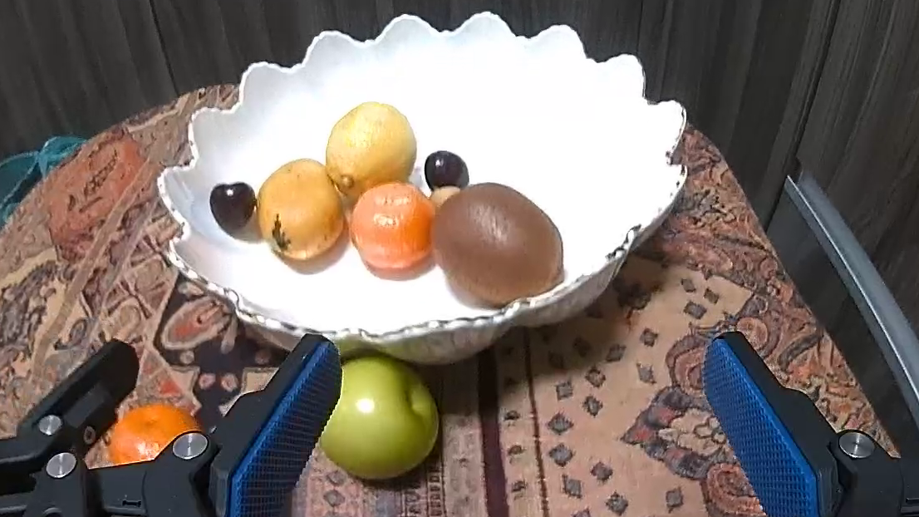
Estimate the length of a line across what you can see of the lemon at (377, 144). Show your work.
Real size ≈ 5.2 cm
Endpoints: (326, 164), (412, 131)
Size in pixels = sqrt((412 - 326)^2 + (164 - 131)^2) = 92 px
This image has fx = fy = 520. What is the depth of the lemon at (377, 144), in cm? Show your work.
Depth = focal length * real size / size in pixels = 520 * 5.2 / 92 = 29.4 cm
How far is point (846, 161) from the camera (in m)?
0.360
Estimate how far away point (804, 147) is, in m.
0.422
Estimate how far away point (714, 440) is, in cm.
18.8
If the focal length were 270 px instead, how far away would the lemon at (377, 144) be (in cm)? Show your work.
Depth = focal length * real size / size in pixels = 270 * 5.2 / 92 = 15.3 cm
